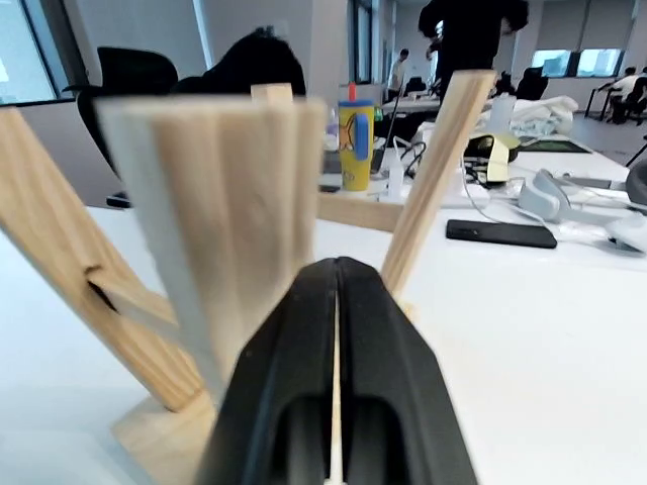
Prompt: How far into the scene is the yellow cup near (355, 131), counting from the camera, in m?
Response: 0.71 meters

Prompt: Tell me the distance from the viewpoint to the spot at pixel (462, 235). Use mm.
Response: 511 millimeters

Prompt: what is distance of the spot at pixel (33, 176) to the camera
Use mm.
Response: 140 millimeters

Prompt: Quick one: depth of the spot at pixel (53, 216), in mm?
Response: 150 millimeters

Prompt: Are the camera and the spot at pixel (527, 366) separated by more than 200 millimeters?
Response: yes

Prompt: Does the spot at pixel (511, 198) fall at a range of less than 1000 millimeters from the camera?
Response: yes

